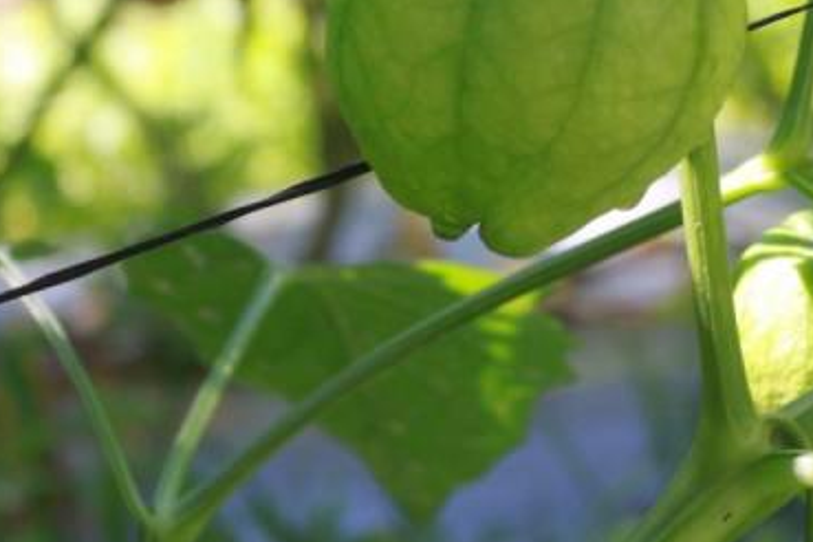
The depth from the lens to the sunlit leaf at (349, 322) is 0.638m.
